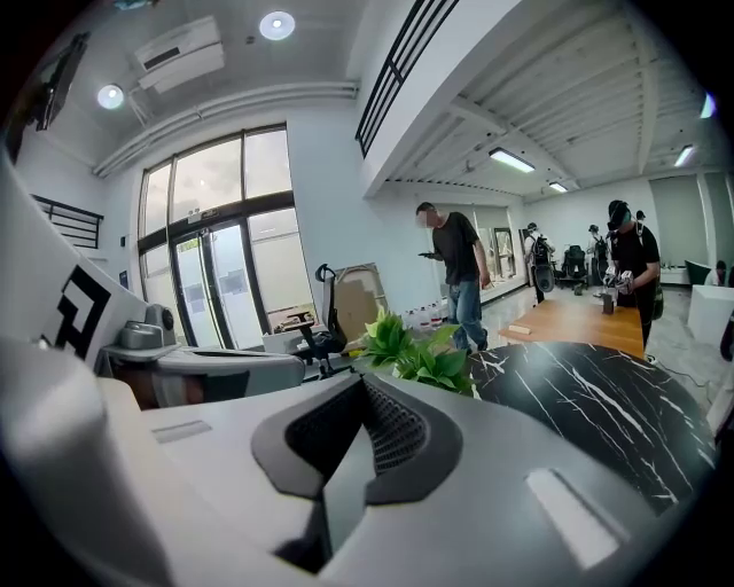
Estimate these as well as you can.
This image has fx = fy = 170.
the point at x=348, y=305 to the point at x=440, y=287 straight line (cm) = 206
est. distance the point at x=491, y=217 to the point at x=267, y=264 (cm) = 582
more remote of the point at x=452, y=200 and the point at x=267, y=264 = point at x=452, y=200
real distance the point at x=344, y=169 to the point at x=452, y=200 (cm) = 253
depth reading for the point at x=348, y=305 (cm) = 275
more distant: the point at x=401, y=304 or the point at x=491, y=217 = point at x=491, y=217
camera depth of the point at x=344, y=169 (cm) = 272
